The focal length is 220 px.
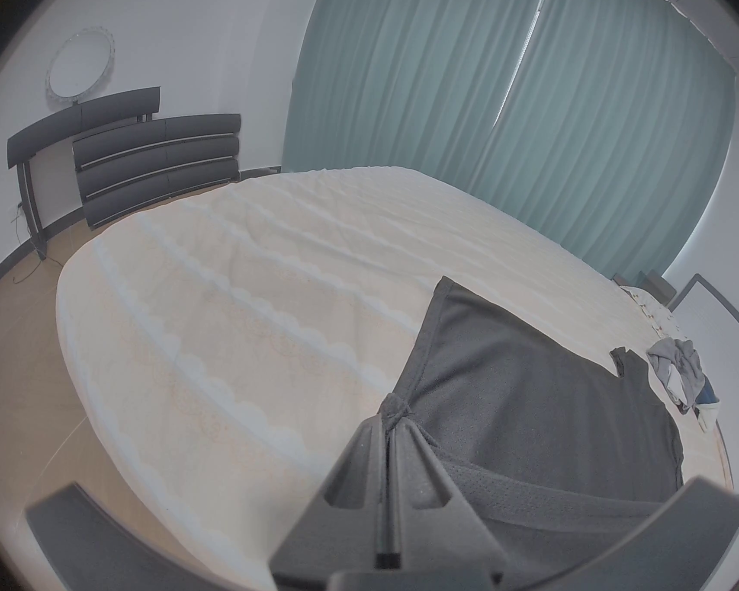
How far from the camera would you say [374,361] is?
7.20 inches

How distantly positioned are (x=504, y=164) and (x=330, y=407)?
1657mm

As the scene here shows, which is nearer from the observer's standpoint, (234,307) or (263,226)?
(234,307)

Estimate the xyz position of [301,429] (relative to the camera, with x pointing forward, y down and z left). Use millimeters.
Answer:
(128, 85, 45)

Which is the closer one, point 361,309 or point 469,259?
point 361,309

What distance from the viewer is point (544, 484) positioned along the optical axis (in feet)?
0.348

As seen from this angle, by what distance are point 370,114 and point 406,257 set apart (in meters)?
1.673

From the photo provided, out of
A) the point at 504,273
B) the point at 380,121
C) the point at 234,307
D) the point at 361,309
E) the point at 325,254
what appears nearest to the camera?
the point at 234,307

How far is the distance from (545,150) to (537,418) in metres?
1.635

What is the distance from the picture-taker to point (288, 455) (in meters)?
0.114

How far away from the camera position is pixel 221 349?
0.153 meters

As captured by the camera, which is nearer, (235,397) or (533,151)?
(235,397)

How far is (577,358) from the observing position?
0.769 feet

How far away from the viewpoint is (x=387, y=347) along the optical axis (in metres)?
0.198

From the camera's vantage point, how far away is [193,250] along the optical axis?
0.738 feet

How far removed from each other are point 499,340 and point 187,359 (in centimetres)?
29.4

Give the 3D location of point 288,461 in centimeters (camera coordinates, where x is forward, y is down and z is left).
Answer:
(11.1, 9.9, 5.0)

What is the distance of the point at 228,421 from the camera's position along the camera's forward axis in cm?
11.8

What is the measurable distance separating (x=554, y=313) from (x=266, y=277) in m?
0.461

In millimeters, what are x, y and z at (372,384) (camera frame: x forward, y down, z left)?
(167, 69, -2)

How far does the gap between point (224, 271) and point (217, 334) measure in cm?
8.4

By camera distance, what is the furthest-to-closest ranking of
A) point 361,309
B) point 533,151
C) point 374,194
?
point 533,151
point 374,194
point 361,309

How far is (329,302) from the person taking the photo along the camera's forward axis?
22.0 centimetres
